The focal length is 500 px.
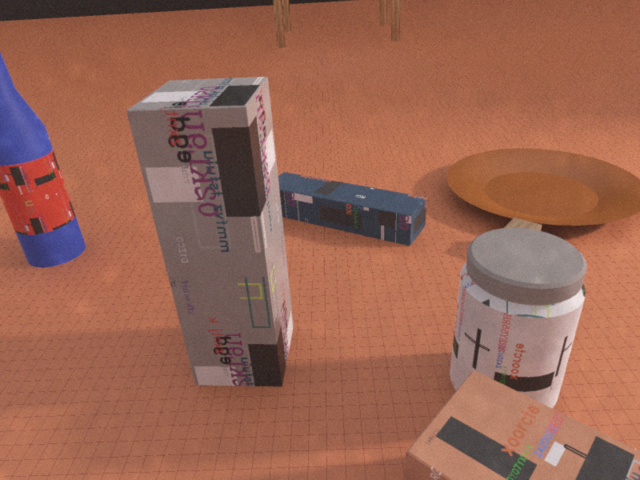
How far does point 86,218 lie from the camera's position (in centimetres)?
62.2

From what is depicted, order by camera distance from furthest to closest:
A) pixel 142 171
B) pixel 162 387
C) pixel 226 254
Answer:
pixel 162 387, pixel 226 254, pixel 142 171

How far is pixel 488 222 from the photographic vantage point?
1.832 feet

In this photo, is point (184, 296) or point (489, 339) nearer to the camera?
point (489, 339)

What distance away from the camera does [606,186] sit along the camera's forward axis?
1.975ft

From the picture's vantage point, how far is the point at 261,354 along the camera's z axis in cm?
34.8

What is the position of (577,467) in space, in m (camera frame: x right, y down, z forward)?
(0.115, 0.102, 0.222)

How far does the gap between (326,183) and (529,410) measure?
1.247 feet

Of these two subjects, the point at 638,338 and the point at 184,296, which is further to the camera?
the point at 638,338

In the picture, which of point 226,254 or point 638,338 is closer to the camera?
point 226,254

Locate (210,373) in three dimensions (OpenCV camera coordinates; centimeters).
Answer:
(-8.0, 9.7, 36.2)

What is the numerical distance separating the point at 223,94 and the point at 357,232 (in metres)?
0.29

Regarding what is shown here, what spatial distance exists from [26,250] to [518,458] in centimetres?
50.2

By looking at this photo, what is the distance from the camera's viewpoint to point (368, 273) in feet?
1.59

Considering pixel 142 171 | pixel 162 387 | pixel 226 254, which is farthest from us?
pixel 162 387

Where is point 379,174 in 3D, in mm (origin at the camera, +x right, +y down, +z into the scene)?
(83, -91, 692)

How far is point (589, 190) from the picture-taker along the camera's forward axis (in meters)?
0.60

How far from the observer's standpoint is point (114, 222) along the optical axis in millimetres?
610

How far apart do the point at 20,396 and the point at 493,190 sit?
53.8cm

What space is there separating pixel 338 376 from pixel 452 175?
1.163ft

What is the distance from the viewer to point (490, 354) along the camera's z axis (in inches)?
11.91

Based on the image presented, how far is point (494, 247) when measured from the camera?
1.004 feet

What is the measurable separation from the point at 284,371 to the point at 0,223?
46.5cm
